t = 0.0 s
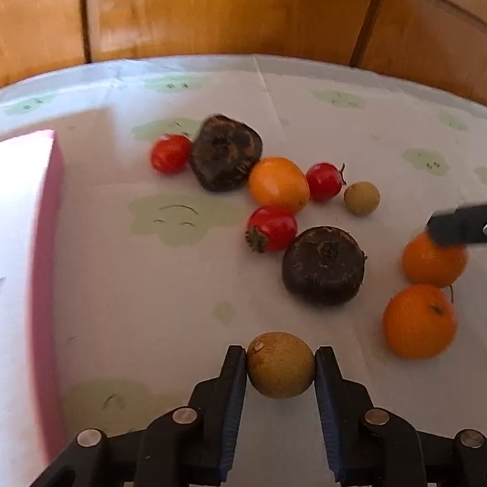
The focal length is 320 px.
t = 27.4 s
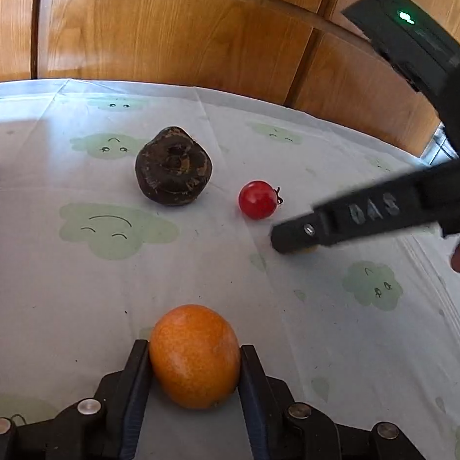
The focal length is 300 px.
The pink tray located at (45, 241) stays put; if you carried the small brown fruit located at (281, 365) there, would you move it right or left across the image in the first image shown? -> Left
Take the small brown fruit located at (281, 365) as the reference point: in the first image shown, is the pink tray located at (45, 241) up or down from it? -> Up
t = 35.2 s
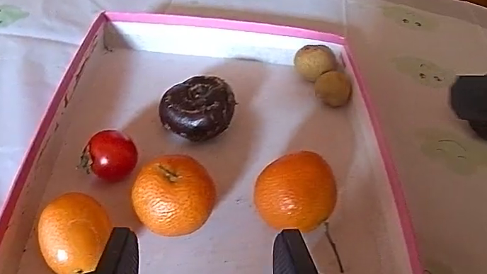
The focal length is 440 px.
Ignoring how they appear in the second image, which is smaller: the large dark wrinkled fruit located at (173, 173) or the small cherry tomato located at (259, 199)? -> The small cherry tomato
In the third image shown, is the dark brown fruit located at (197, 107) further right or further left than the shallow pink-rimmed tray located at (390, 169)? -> Left
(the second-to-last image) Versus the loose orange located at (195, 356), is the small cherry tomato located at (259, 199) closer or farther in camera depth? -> Farther
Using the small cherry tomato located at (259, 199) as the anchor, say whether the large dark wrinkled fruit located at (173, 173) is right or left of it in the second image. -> Left
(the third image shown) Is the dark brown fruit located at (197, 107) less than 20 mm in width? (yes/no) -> No
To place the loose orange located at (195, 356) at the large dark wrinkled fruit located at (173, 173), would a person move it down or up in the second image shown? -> Up
